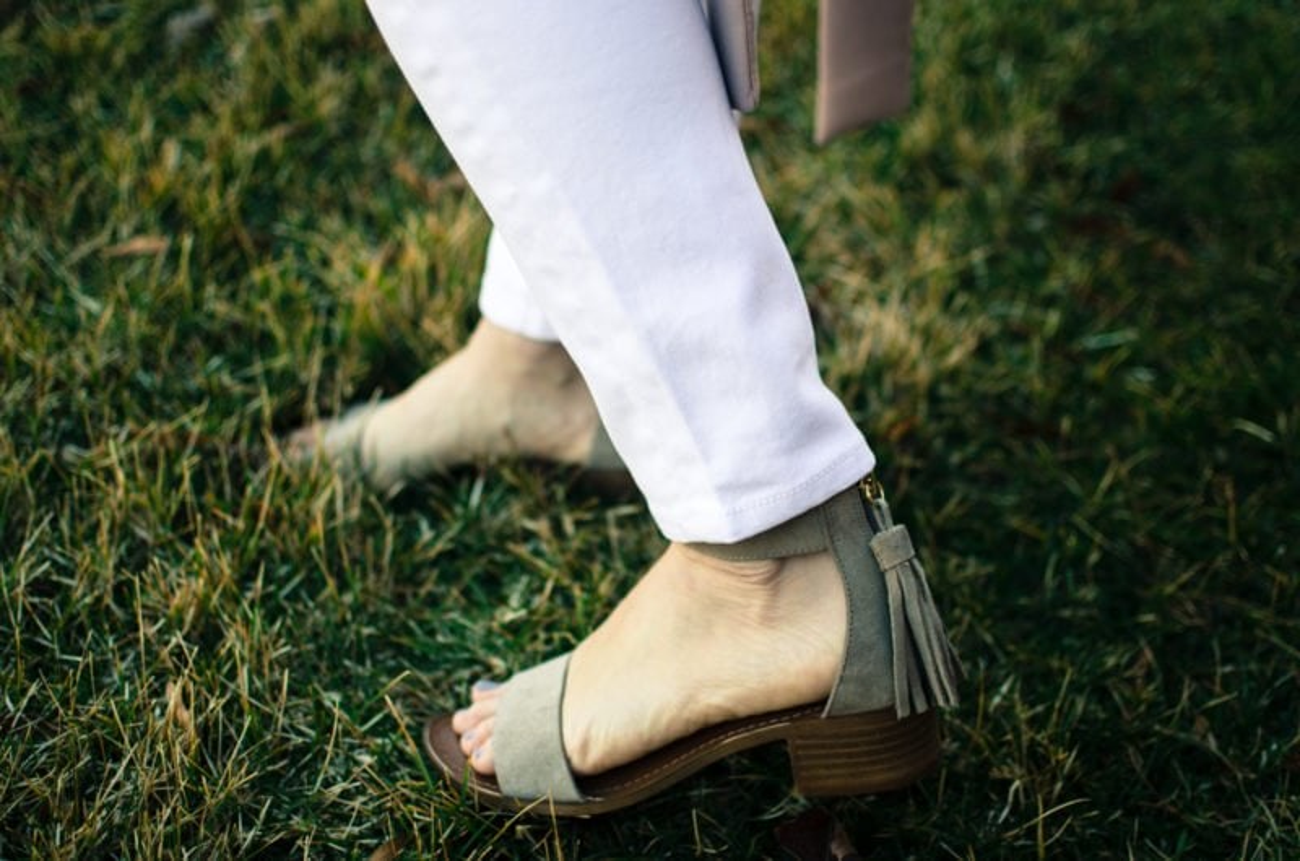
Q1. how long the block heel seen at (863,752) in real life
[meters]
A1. Roughly 0.071m

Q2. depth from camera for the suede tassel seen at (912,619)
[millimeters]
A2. Roughly 791mm

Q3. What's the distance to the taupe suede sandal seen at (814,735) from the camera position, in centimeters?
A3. Roughly 83.0cm

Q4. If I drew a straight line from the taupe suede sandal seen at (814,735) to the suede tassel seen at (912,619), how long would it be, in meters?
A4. Roughly 0.081m

